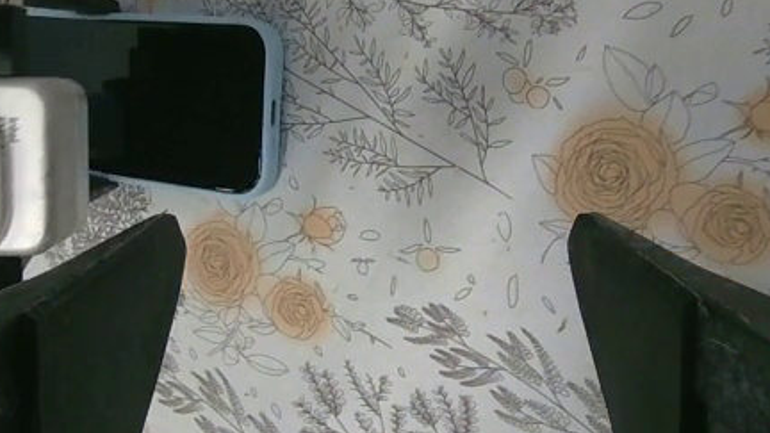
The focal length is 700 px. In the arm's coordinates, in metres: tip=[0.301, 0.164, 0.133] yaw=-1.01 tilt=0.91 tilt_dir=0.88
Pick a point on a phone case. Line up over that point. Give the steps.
Phone case: pixel (275, 56)
Spot straight below the gripper: (495, 190)
Offset right in the image ≈ -0.090 m
Offset up in the image ≈ 0.054 m
Image right, in the arm's axes = (cos(yaw), sin(yaw)) = (cos(-1.01), sin(-1.01)) = (0.532, -0.847)
Image up, in the arm's axes = (-sin(yaw), cos(yaw)) = (0.847, 0.532)
Move = offset right × image right + offset up × image up = -0.090 × (0.532, -0.847) + 0.054 × (0.847, 0.532) = (-0.002, 0.105) m
Goal = tip + move = (0.301, 0.164) + (-0.002, 0.105) = (0.299, 0.269) m
Length of the move = √((-0.002)² + 0.105²) = 0.105 m
Lined up to begin with (within 0.02 m)? 0.105 ≥ 0.02, so no
